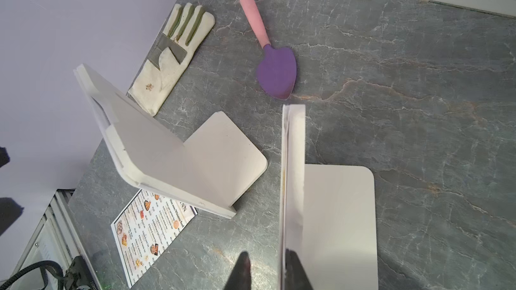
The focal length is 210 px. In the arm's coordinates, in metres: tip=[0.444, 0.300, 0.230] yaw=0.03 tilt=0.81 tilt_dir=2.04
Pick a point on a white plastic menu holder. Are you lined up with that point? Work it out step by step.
White plastic menu holder: pixel (328, 206)
Where the gripper would land if lowered straight down: (331, 225)
Error right in the image ~ -0.002 m
Error up in the image ~ 0.022 m
Image right, in the arm's axes = (cos(yaw), sin(yaw)) = (cos(0.03), sin(0.03)) = (1.000, 0.030)
Image up, in the arm's axes = (-sin(yaw), cos(yaw)) = (-0.030, 1.000)
Move = error right * image right + error up * image up = -0.002 * (1.000, 0.030) + 0.022 * (-0.030, 1.000) = (-0.003, 0.022) m
Goal = tip + move = (0.444, 0.300) + (-0.003, 0.022) = (0.441, 0.322) m
Length of the move = sqrt((-0.003)**2 + 0.022**2) = 0.022 m
Lined up (within 0.02 m)? 0.022 >= 0.02, so no
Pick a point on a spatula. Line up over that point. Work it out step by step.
Spatula: pixel (277, 67)
Where the gripper would land if lowered straight down: (331, 225)
Error right in the image ~ -0.072 m
Error up in the image ~ 0.234 m
Image right, in the arm's axes = (cos(yaw), sin(yaw)) = (cos(0.03), sin(0.03)) = (1.000, 0.030)
Image up, in the arm's axes = (-sin(yaw), cos(yaw)) = (-0.030, 1.000)
Move = error right * image right + error up * image up = -0.072 * (1.000, 0.030) + 0.234 * (-0.030, 1.000) = (-0.079, 0.232) m
Goal = tip + move = (0.444, 0.300) + (-0.079, 0.232) = (0.365, 0.532) m
Length of the move = sqrt((-0.079)**2 + 0.232**2) = 0.245 m
Lined up before the move (within 0.02 m)? 0.245 >= 0.02, so no
